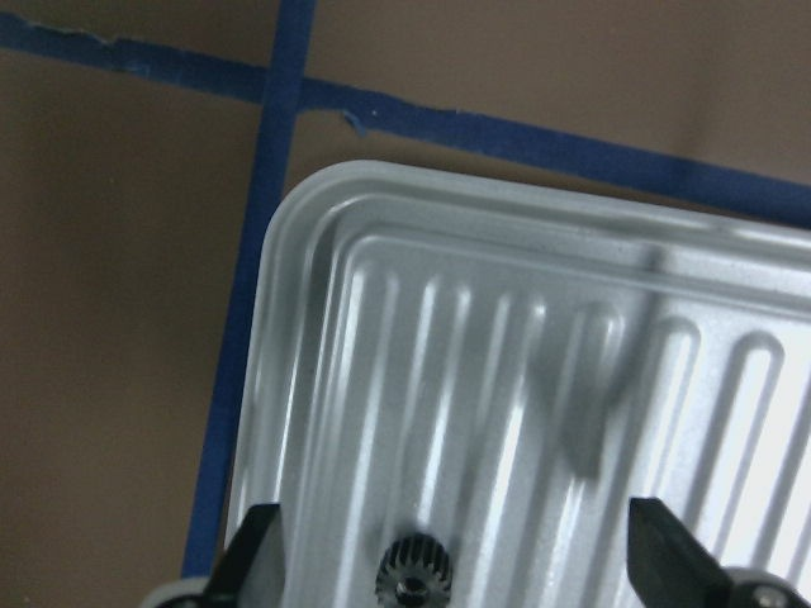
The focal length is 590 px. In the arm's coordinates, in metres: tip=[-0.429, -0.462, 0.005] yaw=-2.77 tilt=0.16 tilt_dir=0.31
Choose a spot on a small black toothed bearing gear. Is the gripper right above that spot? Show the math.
Small black toothed bearing gear: at (415, 575)
Where the gripper would land: (455, 497)
Offset right in the picture ≈ -0.010 m
Offset up in the picture ≈ -0.018 m
Picture right, in the arm's axes = (cos(yaw), sin(yaw)) = (cos(-2.77), sin(-2.77)) = (-0.932, -0.363)
Picture up, in the arm's axes = (-sin(yaw), cos(yaw)) = (0.363, -0.932)
Move = offset right · picture right + offset up · picture up = -0.010 · (-0.932, -0.363) + (-0.018) · (0.363, -0.932) = (0.003, 0.020) m
Target = tip + move = (-0.429, -0.462) + (0.003, 0.020) = (-0.426, -0.442) m
Length of the move = √(0.003² + 0.020²) = 0.02022 m
Lined up (within 0.02 m)? 0.02022 ≥ 0.02, so no
